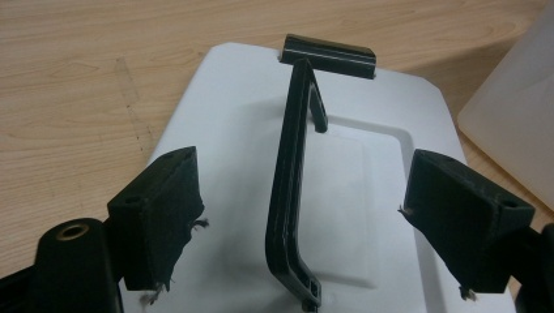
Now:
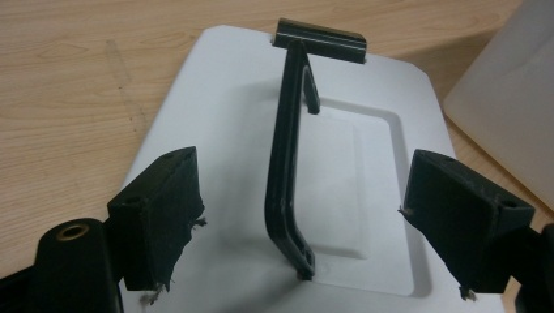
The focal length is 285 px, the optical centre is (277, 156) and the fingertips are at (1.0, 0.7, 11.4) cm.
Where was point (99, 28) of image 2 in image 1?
[111, 46]
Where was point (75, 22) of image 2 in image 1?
[87, 42]
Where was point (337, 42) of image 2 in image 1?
[346, 57]
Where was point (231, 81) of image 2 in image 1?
[237, 99]
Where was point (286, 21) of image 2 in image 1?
[294, 37]
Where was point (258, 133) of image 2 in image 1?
[262, 154]
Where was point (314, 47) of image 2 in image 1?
[321, 63]
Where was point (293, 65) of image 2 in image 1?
[299, 82]
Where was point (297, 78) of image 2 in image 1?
[302, 95]
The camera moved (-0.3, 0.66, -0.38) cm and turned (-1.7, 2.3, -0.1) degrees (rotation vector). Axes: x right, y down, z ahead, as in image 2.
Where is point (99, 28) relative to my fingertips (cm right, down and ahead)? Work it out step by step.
Same point in image 1: (111, 46)
Lens distortion: small
Corrected for the turn = (111, 46) rotated by (1.7, -2.3, 0.1) degrees = (93, 33)
Disparity in x = 93 − 99 = -6 px, too small to triangulate
Depth by eye ≈ 23.2 cm
Right of the camera ≈ -14.6 cm
Down from the camera ≈ -10.7 cm
Offset = (right, down, depth) − fingertips = (-14.6, -10.7, 23.2) − (1.0, 0.7, 11.4) = (-15.6, -11.4, 11.8) cm
If I closed now, would that point be between the fingertips? no
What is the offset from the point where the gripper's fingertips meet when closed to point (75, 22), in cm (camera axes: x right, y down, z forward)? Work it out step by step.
Same point in image 1: (87, 42)
Lens distortion: small
Corrected for the turn = (87, 42) rotated by (1.7, -2.3, 0.1) degrees = (68, 28)
Disparity in x = 68 − 75 = -7 px, too small to triangulate
Depth by eye ≈ 23.0 cm
Right of the camera ≈ -16.5 cm
Down from the camera ≈ -11.0 cm
Offset = (right, down, depth) − fingertips = (-16.5, -11.0, 23.0) − (1.0, 0.7, 11.4) = (-17.5, -11.7, 11.6) cm
If I closed now, would that point be between the fingertips? no
